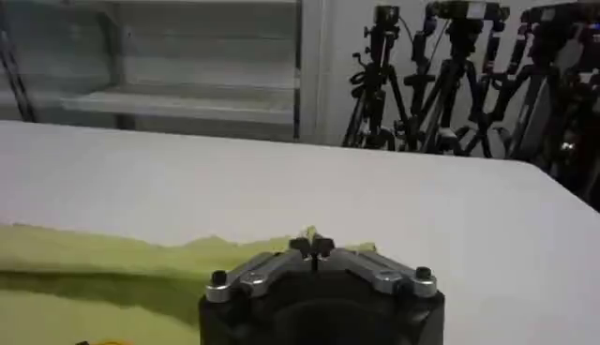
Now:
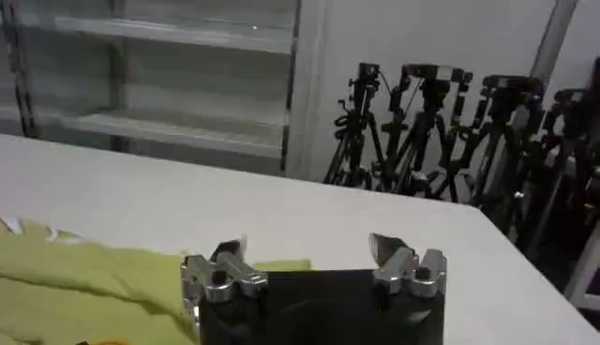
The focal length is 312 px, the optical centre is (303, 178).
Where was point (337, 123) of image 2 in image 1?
[352, 80]
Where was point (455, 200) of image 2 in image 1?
[490, 156]
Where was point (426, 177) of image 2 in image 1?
[454, 134]
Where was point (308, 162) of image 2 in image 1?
[324, 126]
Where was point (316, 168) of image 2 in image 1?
[332, 132]
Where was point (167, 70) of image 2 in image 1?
[165, 38]
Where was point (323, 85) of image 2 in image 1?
[335, 40]
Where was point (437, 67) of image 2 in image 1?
[468, 4]
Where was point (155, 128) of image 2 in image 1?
[157, 102]
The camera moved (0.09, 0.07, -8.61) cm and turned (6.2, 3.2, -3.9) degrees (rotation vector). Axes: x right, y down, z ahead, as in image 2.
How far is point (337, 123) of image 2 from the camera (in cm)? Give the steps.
Match in image 1: (352, 80)
Lens distortion: small
Corrected for the turn = (352, 80) rotated by (-6.2, -3.2, 3.9) degrees = (338, 119)
Shift in y = 119 − 123 = -4 px, too small to triangulate
Estimated depth ≈ 132.7 cm
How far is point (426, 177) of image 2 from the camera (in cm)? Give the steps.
Match in image 1: (454, 134)
Lens distortion: small
Corrected for the turn = (454, 134) rotated by (-6.2, -3.2, 3.9) degrees = (433, 178)
Shift in x = 433 − 426 = 7 px, too small to triangulate
Estimated depth ≈ 130.4 cm
